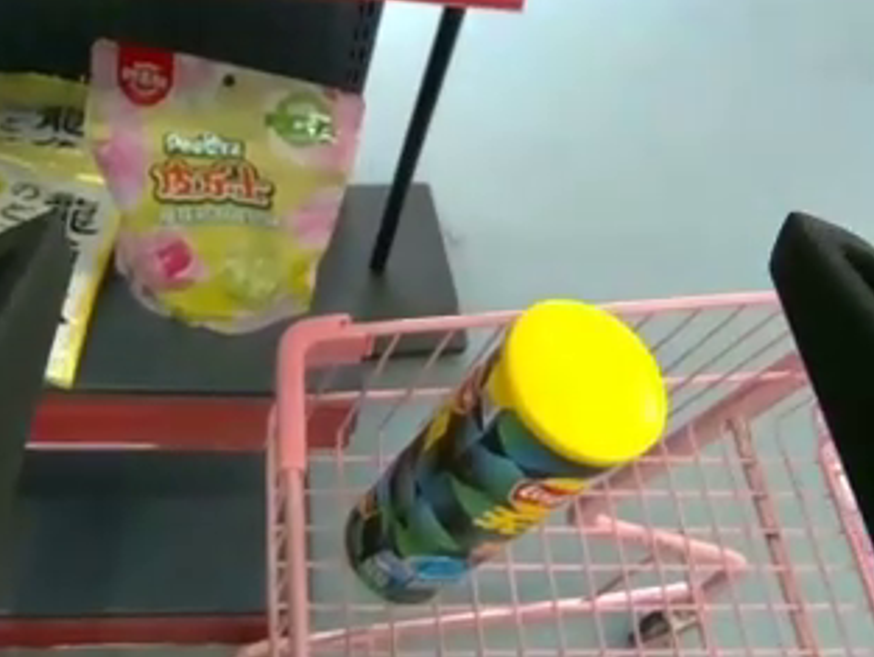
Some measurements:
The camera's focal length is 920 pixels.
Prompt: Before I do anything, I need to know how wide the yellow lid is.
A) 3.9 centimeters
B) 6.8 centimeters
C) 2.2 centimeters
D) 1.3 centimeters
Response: B

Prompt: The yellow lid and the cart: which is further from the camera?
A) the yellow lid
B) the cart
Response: B

